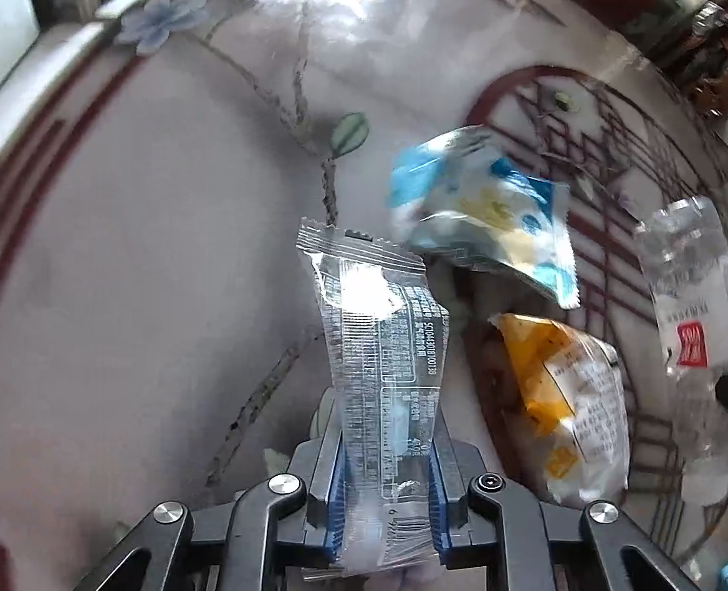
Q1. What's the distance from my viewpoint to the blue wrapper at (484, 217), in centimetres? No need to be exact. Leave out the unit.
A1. 17

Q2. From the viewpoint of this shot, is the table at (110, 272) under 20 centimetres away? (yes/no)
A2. yes

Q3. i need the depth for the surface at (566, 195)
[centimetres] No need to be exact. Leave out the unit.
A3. 20

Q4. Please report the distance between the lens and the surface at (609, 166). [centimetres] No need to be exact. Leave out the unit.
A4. 24

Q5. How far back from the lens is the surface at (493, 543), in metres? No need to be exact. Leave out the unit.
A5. 0.06

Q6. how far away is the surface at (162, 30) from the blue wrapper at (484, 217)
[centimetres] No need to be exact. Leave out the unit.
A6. 22

